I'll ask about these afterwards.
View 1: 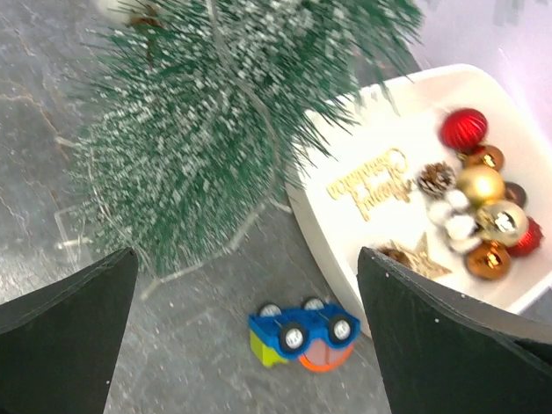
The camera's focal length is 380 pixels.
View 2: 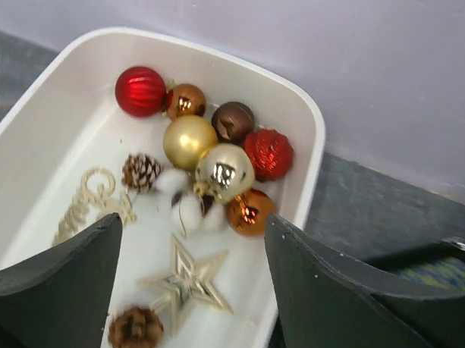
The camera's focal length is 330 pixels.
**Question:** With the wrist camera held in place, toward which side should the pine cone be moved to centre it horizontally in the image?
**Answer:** Right

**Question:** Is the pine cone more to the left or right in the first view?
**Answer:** Right

